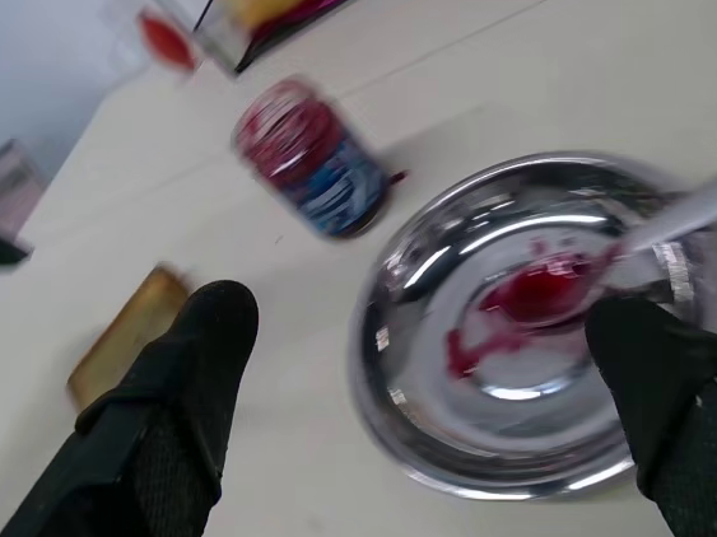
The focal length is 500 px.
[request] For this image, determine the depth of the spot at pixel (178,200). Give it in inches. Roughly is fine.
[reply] Approximately 19 inches
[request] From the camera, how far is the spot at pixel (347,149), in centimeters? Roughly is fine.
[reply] Approximately 28 centimeters
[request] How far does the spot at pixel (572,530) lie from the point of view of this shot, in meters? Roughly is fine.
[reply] Approximately 0.15 meters
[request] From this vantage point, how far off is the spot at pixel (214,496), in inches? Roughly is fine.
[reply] Approximately 3 inches
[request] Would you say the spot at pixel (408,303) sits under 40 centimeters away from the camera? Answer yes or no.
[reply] Yes
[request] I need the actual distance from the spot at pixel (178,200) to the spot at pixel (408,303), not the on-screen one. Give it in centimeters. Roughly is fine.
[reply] Approximately 33 centimeters
